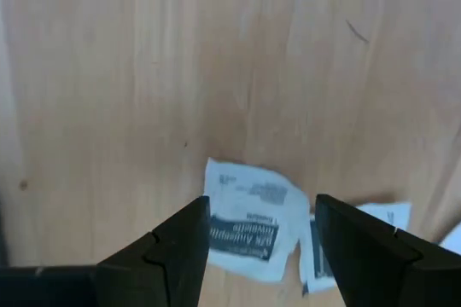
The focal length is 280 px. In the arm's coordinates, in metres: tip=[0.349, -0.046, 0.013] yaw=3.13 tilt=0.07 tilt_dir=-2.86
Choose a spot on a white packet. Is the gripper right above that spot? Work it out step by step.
White packet: at (259, 204)
Going straight down, the gripper lands at: (256, 189)
Error right in the picture ≈ 0.001 m
Error up in the picture ≈ -0.008 m
Picture right, in the arm's axes = (cos(yaw), sin(yaw)) = (cos(3.13), sin(3.13)) = (-1.000, 0.012)
Picture up, in the arm's axes = (-sin(yaw), cos(yaw)) = (-0.012, -1.000)
Move = error right × picture right + error up × picture up = 0.001 × (-1.000, 0.012) + (-0.008) × (-0.012, -1.000) = (-0.001, 0.008) m
New position = tip + move = (0.349, -0.046) + (-0.001, 0.008) = (0.348, -0.038) m
Distance to move = √((-0.001)² + 0.008²) = 0.008 m
Lined up (within 0.02 m)? 0.008 < 0.02, so yes
